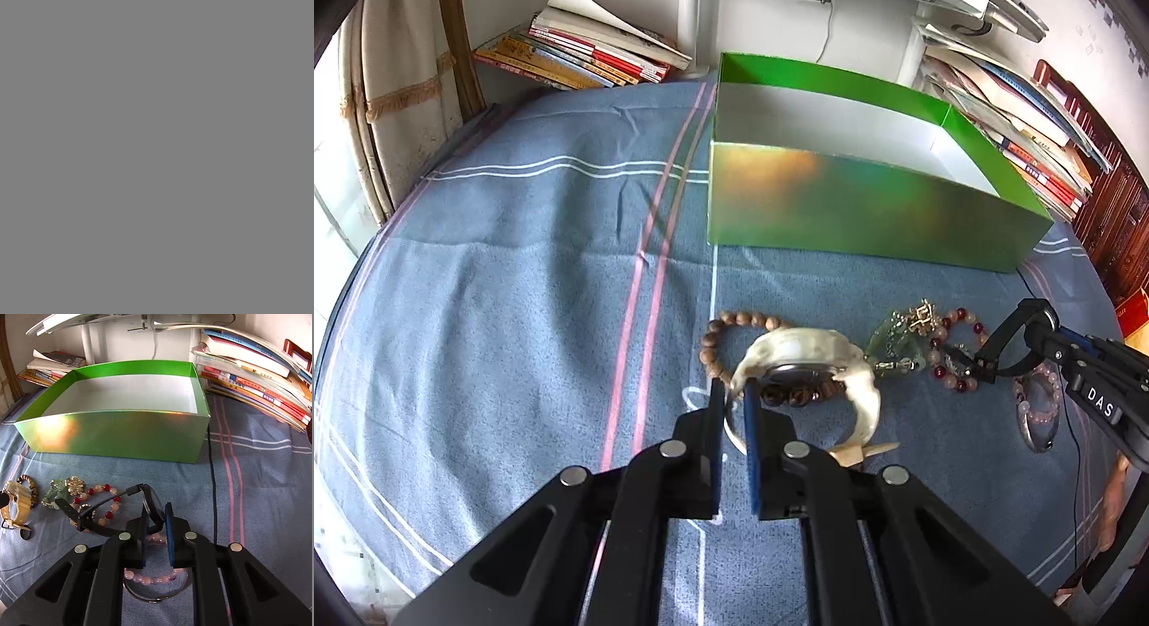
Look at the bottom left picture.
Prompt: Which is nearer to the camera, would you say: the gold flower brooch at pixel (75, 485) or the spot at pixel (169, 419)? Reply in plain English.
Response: When the gold flower brooch at pixel (75, 485) and the spot at pixel (169, 419) are compared by distance to the camera, the closer is the spot at pixel (169, 419).

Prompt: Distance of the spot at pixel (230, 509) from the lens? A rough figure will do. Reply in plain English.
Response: The distance between the lens and the spot at pixel (230, 509) is 14 cm.

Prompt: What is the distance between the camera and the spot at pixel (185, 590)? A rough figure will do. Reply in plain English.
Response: The range from the camera to the spot at pixel (185, 590) is 10 cm.

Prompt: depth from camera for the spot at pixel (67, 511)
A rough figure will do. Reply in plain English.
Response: The spot at pixel (67, 511) sits 12 cm from the camera.

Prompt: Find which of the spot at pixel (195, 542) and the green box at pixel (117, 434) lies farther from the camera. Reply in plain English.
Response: Comparing the spot at pixel (195, 542) with the green box at pixel (117, 434), the object at greater depth is the green box at pixel (117, 434).

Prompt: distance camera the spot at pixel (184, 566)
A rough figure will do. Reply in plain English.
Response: From the lens, the spot at pixel (184, 566) is about 6 cm away.

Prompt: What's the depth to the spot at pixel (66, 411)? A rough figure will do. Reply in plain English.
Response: The distance from the camera to the spot at pixel (66, 411) comes out to 26 cm.

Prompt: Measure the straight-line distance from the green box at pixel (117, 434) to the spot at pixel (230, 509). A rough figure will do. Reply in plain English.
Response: Straight-line distance, the green box at pixel (117, 434) to the spot at pixel (230, 509): 15 cm.

